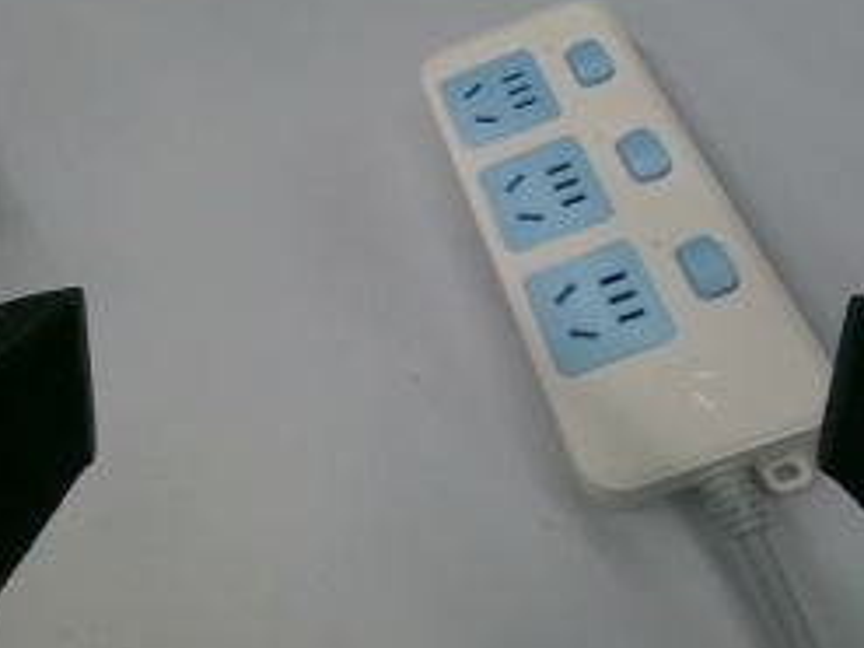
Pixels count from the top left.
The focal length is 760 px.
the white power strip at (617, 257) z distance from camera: 0.223 m
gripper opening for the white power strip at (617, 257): 0.068 m
